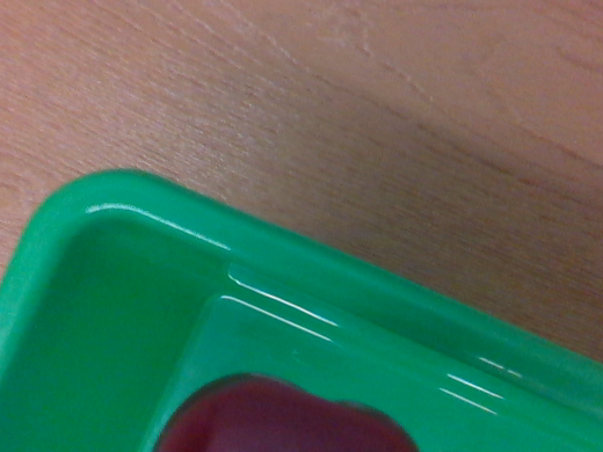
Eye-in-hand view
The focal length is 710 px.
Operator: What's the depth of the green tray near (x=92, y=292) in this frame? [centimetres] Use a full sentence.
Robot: The range from the camera to the green tray near (x=92, y=292) is 20.2 cm.
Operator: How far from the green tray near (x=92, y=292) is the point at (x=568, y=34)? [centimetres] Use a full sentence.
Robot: The real-world distance between the point at (x=568, y=34) and the green tray near (x=92, y=292) is approximately 22.2 cm.
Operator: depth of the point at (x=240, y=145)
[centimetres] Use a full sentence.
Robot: The distance between the lens and the point at (x=240, y=145) is 30.8 cm.
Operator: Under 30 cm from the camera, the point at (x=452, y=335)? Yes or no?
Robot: Yes
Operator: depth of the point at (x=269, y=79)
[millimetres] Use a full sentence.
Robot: The point at (x=269, y=79) appears at a camera distance of 308 mm.
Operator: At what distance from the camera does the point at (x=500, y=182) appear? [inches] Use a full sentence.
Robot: The distance between the lens and the point at (x=500, y=182) is 11.9 in.
